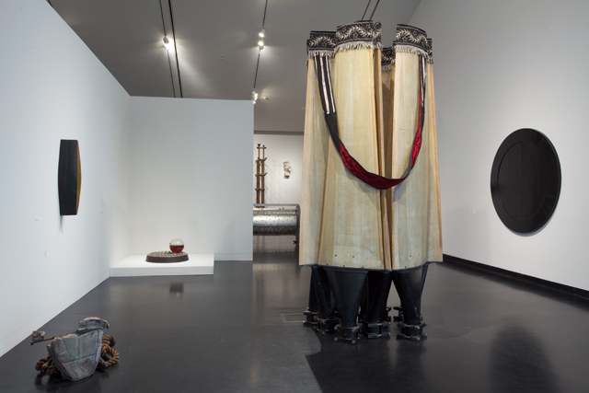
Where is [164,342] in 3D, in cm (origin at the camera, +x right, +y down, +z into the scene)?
(-76, 85, 226)

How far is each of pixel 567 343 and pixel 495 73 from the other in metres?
3.95

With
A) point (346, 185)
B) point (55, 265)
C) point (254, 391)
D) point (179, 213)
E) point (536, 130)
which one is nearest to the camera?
point (254, 391)

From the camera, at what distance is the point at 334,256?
2.24 metres

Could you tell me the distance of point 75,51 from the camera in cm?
342

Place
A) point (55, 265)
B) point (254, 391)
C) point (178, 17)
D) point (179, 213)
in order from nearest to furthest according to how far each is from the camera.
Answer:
point (254, 391) → point (55, 265) → point (179, 213) → point (178, 17)

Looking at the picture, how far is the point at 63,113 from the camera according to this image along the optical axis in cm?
313

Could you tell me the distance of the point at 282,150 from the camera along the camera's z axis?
14039 mm

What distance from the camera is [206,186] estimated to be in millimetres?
5797

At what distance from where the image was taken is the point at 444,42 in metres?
6.56

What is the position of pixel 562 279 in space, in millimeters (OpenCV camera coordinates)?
(2756, 851, 3988)

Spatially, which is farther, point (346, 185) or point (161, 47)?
point (161, 47)

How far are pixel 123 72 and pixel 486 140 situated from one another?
24.4 feet

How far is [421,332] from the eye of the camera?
234 cm

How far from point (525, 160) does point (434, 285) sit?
189cm

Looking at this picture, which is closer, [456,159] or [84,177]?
[84,177]

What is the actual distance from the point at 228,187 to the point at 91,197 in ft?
7.45

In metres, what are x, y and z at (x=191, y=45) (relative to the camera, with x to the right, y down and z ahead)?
(-2.11, -3.11, 7.99)

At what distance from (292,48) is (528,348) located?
742 cm

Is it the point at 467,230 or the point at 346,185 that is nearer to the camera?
the point at 346,185

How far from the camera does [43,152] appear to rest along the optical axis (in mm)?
2748

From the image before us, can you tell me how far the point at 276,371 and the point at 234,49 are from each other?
7541 mm

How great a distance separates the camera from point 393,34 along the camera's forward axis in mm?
8141
